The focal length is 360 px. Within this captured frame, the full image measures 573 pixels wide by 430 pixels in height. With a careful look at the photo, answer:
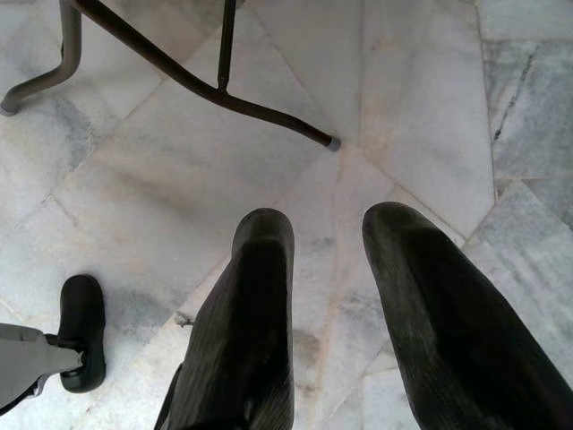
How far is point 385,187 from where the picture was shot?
679 millimetres

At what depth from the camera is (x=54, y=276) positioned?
63.5 centimetres

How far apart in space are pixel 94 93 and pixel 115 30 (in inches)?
13.23

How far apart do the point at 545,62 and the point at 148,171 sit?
822 millimetres

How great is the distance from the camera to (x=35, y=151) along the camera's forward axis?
66.2 centimetres

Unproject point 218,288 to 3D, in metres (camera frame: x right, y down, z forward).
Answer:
(-0.014, 0.016, 0.075)

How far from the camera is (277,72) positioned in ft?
2.287

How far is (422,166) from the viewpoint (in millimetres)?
688

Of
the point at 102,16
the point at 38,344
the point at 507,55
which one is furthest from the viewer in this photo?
the point at 507,55

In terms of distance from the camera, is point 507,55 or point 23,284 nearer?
point 23,284

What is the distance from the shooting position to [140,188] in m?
0.659

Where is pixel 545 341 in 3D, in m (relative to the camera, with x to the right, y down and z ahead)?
(0.479, 0.245, 0.663)

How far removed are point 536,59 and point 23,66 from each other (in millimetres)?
1015

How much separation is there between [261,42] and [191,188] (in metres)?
0.318

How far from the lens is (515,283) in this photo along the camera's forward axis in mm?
672

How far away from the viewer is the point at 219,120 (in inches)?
26.77

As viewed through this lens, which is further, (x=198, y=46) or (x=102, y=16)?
(x=198, y=46)

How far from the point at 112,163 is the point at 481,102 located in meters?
0.725

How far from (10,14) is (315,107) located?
24.41 inches

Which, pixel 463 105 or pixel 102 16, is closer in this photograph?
pixel 102 16

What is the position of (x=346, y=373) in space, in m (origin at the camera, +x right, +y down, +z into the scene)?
(0.104, 0.291, 0.638)

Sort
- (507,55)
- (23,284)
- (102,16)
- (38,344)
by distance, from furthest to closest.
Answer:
(507,55) > (23,284) > (38,344) > (102,16)

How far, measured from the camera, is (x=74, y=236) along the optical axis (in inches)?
25.35
